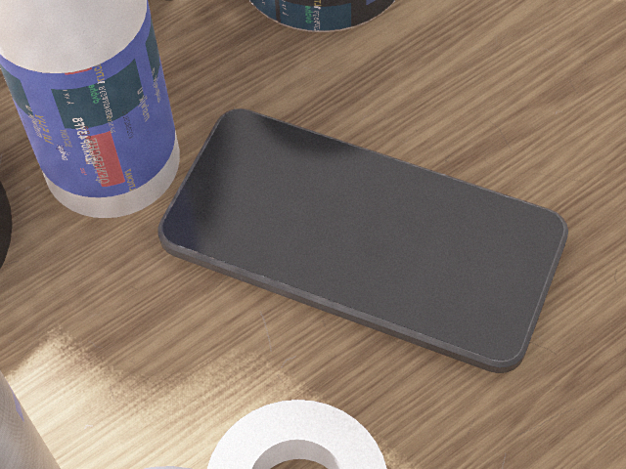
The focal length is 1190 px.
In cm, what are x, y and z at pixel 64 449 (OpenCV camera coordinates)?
(-8.7, 7.5, 41.6)

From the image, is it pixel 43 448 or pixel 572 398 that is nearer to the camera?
pixel 43 448

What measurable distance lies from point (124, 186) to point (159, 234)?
23mm

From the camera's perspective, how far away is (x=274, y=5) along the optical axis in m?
0.498

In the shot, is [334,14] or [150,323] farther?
[334,14]

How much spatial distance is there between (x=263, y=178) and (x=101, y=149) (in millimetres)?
68

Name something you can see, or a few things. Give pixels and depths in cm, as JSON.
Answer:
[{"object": "phone", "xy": [368, 237], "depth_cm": 44.7}]

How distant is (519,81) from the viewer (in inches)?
19.40

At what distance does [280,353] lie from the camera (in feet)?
1.421

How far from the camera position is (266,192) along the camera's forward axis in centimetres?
45.8

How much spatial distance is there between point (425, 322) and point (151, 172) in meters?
0.118

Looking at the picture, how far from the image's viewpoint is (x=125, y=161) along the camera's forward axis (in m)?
0.436

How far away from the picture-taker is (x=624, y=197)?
46.3 cm

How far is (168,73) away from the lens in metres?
0.499

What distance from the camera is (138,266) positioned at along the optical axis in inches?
17.83

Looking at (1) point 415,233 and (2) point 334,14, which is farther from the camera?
(2) point 334,14

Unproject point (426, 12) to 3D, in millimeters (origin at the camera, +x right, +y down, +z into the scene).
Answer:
(49, -96, 513)

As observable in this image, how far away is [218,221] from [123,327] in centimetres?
5.4
